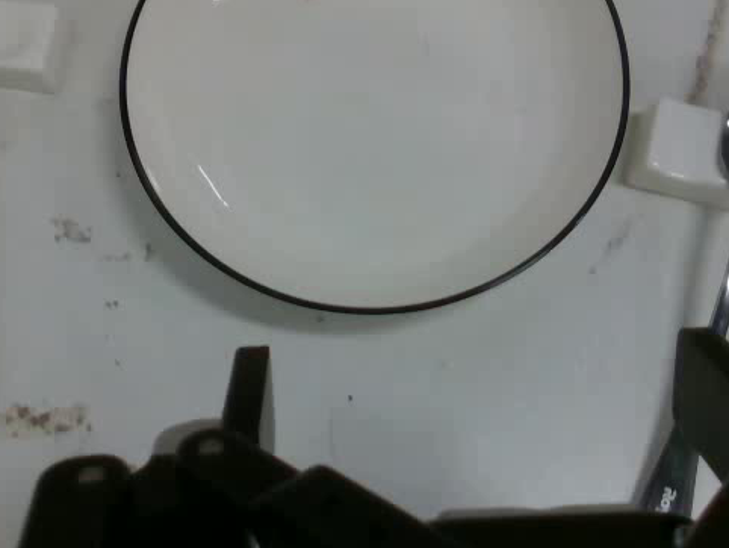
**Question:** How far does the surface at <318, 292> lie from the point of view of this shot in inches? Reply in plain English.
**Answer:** About 12.7 inches.

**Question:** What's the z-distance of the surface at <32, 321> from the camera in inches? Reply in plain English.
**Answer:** It's roughly 13.2 inches from the lens.

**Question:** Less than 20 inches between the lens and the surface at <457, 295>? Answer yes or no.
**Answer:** Yes.

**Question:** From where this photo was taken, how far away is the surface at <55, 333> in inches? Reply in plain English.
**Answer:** Its depth is about 13.2 inches.

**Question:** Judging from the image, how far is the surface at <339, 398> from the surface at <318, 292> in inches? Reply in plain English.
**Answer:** Roughly 1.6 inches.

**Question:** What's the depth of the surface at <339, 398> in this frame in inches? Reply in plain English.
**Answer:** The surface at <339, 398> sits about 13.0 inches away.

